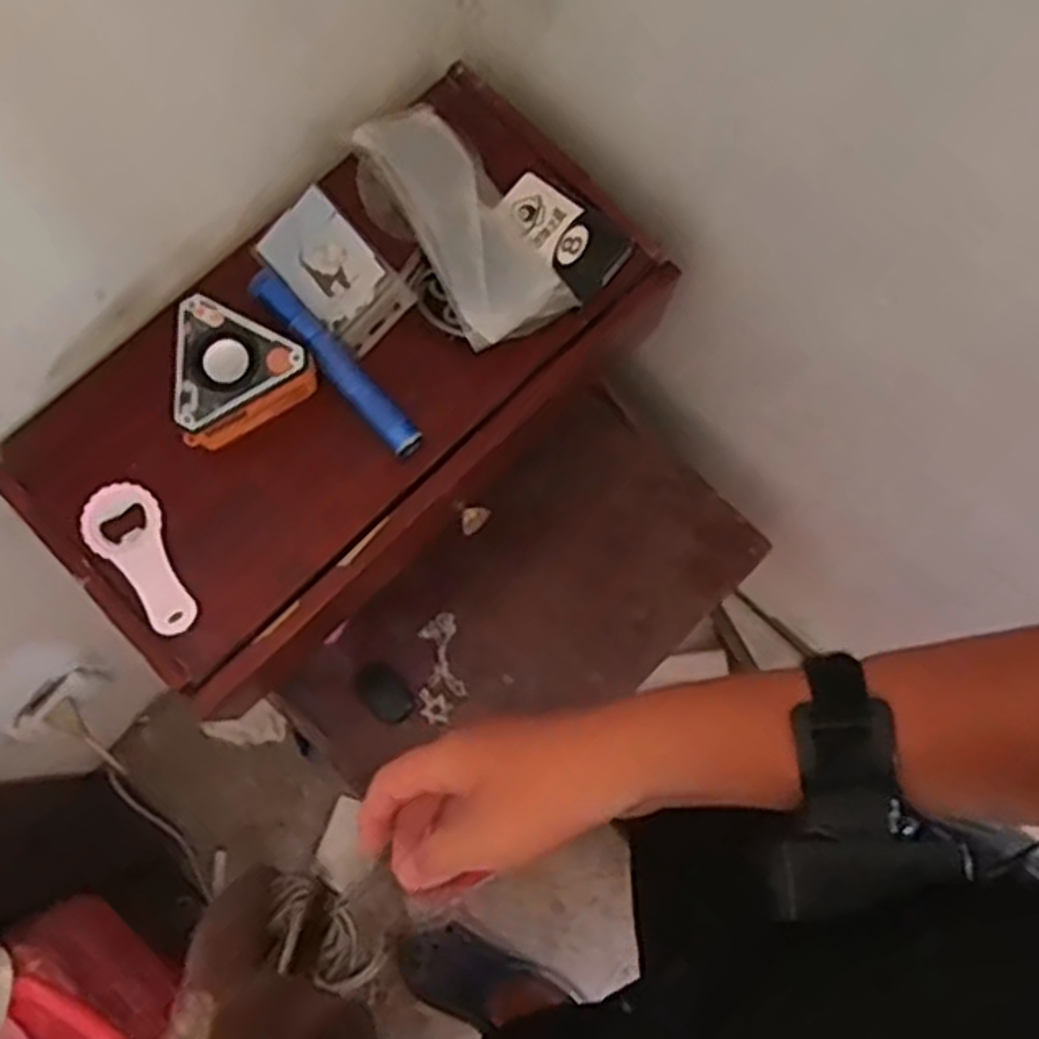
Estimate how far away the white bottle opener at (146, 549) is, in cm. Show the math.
Endpoints: (96, 491), (196, 619)
Actual span ≈ 10.0 cm
Span in the image = √((196 - 96)² + (619 - 491)²) = 162 px
Focal length ≈ 960 px
Depth = focal length · actual span / span in the image = 960 · 10.0 / 162 = 59.3 cm
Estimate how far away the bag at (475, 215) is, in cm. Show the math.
Endpoints: (381, 117), (538, 326)
Actual span ≈ 16.8 cm
Span in the image = √((538 - 381)² + (326 - 117)²) = 261 px
Depth = focal length · actual span / span in the image = 960 · 16.8 / 261 = 61.8 cm
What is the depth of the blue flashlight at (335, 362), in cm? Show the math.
Endpoints: (256, 274), (414, 450)
Actual span ≈ 15.1 cm
Span in the image = √((414 - 256)² + (450 - 274)²) = 237 px
Depth = focal length · actual span / span in the image = 960 · 15.1 / 237 = 61.2 cm
